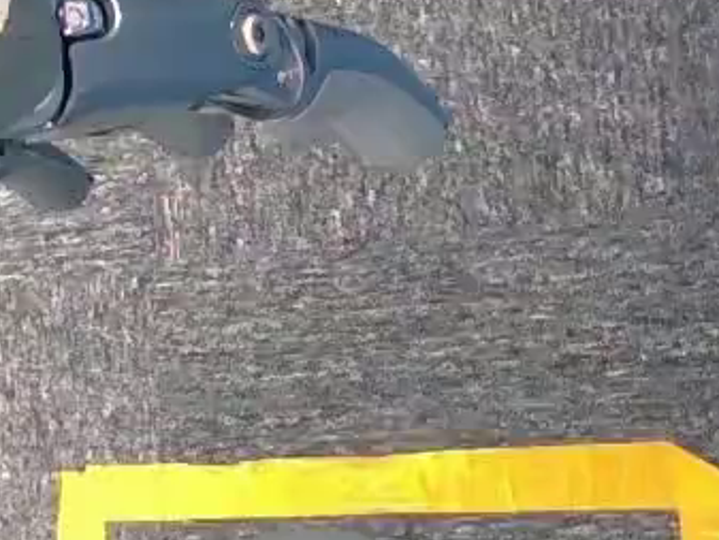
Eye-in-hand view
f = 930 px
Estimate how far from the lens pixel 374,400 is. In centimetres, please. 62.3
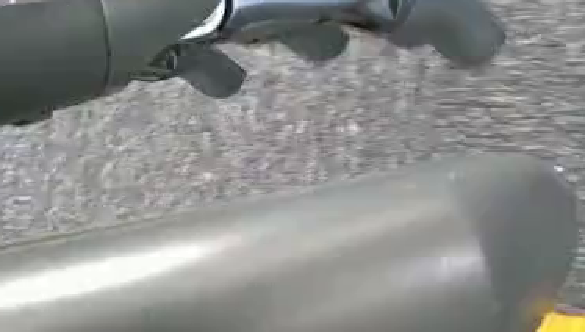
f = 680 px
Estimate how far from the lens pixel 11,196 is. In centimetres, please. 78.8
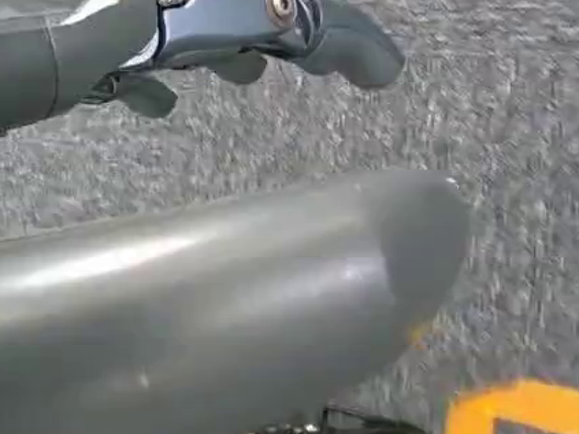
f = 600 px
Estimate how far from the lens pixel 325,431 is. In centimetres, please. 57.0
